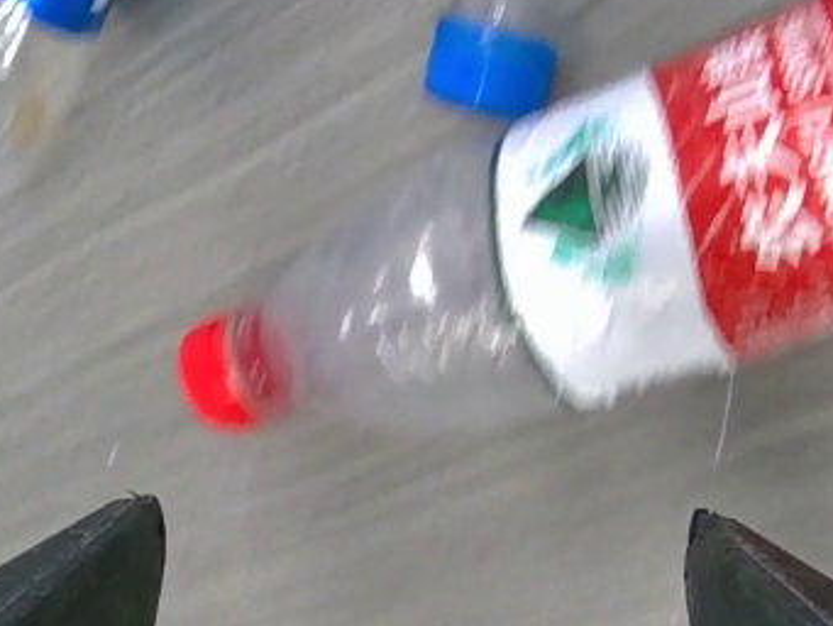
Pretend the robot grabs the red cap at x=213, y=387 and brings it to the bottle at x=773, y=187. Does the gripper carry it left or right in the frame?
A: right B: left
A
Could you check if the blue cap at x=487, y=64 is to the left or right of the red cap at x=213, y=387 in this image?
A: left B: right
B
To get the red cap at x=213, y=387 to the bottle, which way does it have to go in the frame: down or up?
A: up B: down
A
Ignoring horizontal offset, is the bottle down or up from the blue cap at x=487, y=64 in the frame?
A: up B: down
B
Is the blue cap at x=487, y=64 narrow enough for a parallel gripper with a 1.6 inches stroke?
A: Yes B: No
A
